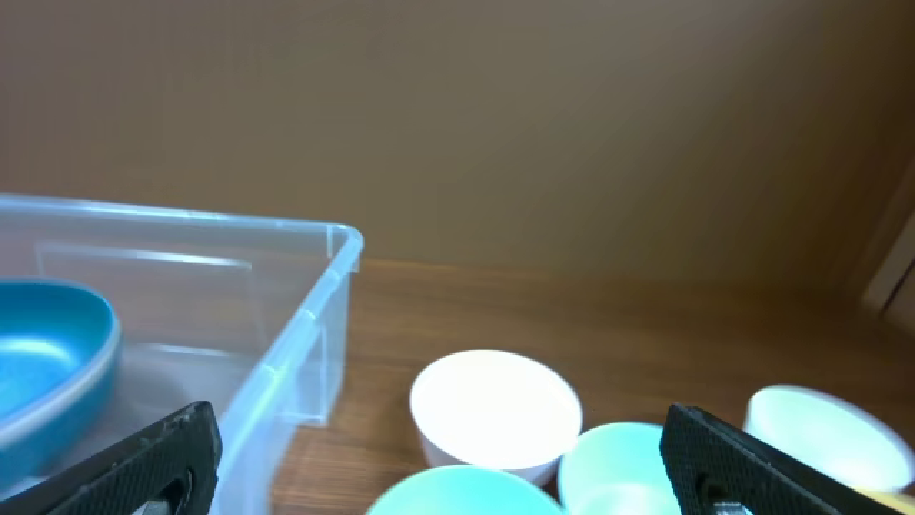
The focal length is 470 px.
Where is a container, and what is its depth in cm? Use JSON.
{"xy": [493, 405], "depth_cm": 38.0}
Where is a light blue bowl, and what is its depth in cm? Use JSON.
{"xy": [462, 488], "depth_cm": 27.3}
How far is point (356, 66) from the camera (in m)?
0.551
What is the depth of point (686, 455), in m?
0.087
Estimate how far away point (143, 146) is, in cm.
60.0
